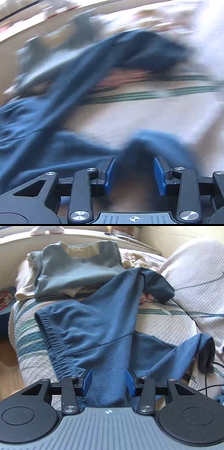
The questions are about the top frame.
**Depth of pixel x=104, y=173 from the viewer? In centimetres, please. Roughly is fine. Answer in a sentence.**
The z-distance from the camera to pixel x=104, y=173 is 10 cm.

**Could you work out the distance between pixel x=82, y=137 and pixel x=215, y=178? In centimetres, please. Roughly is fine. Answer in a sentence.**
From pixel x=82, y=137 to pixel x=215, y=178 it is 28 cm.

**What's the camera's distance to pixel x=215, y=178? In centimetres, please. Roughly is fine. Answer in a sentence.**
The distance between the camera and pixel x=215, y=178 comes out to 8 cm.

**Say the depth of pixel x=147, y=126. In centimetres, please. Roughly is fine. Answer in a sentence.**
In camera coordinates, pixel x=147, y=126 has a depth of 32 cm.

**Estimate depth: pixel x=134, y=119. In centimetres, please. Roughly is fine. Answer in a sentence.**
Along the camera's viewing axis, pixel x=134, y=119 is 34 cm out.

